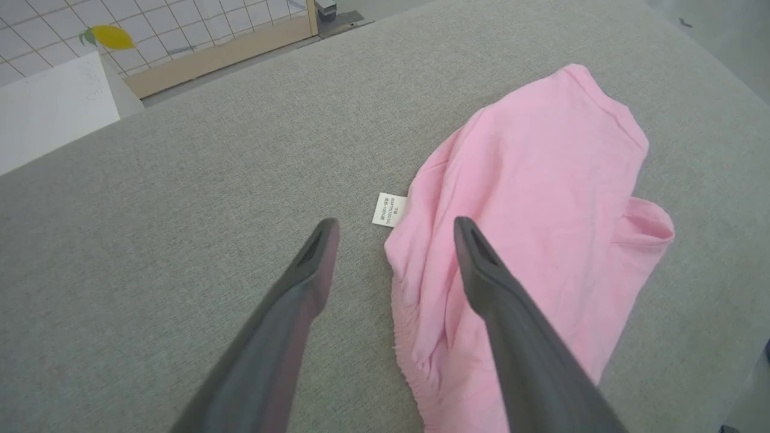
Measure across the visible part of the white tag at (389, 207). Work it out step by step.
Real size ≈ 2.6 cm
Opposite edges: (386, 226), (392, 194)
Apparent size = √((392 − 386)² + (226 − 194)²) = 33 px
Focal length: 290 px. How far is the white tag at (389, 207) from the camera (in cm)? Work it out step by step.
Distance from the camera = focal length × real size ÷ apparent size = 290 × 2.6 ÷ 33 = 22.8 cm
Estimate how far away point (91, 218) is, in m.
0.205
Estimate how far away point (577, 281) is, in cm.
18.9
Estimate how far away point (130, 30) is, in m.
0.572
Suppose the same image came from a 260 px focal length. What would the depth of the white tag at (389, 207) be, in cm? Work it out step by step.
Distance from the camera = focal length × real size ÷ apparent size = 260 × 2.6 ÷ 33 = 20.5 cm
